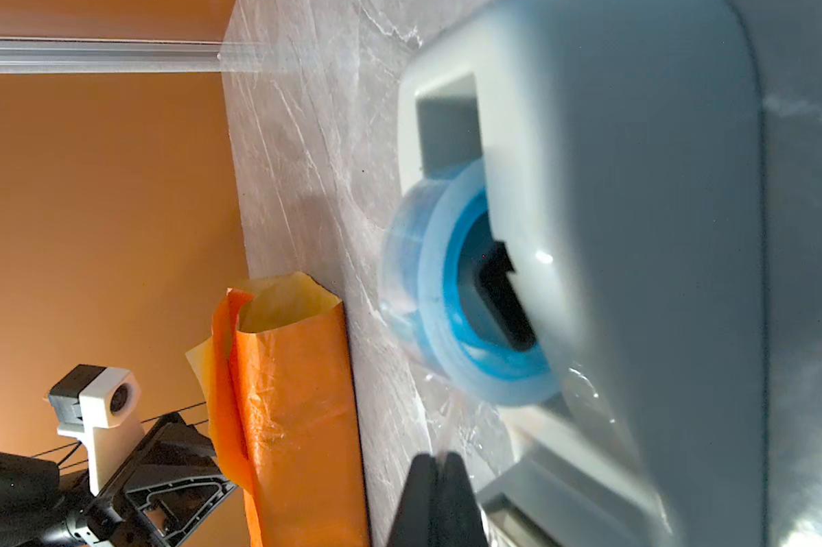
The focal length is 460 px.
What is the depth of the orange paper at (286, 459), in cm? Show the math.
True size ≈ 9.3 cm
Opposite edges: (222, 469), (360, 449)
Size in the image = √((360 − 222)² + (469 − 449)²) = 139 px
Distance from the camera = focal length × true size ÷ size in the image = 460 × 9.3 ÷ 139 = 30.8 cm
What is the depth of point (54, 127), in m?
0.77
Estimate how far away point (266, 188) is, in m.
0.57
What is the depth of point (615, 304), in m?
0.07
